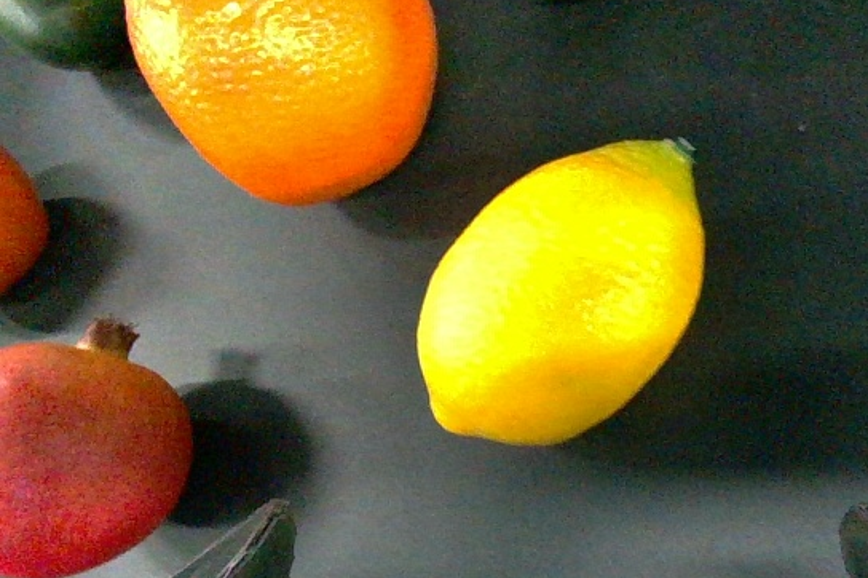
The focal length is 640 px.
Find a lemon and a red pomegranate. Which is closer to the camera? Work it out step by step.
Lemon: pixel (562, 294), depth ≈ 14.0 cm
Red pomegranate: pixel (86, 463), depth ≈ 19.0 cm
Depths: 14.0 < 19.0
Closer: lemon
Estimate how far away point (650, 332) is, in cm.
14.6
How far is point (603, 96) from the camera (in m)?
0.21
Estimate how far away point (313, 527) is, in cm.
21.6
